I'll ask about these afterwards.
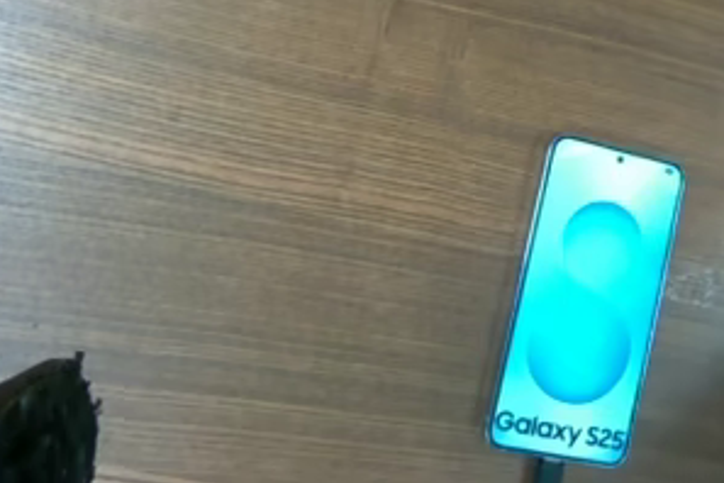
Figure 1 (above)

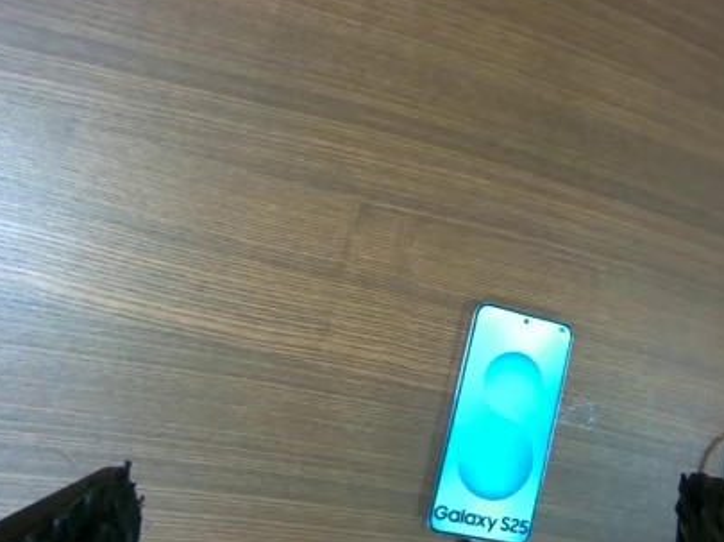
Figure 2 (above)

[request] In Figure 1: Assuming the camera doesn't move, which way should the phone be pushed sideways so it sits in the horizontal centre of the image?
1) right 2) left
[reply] 2
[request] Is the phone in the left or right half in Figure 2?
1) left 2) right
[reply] 2
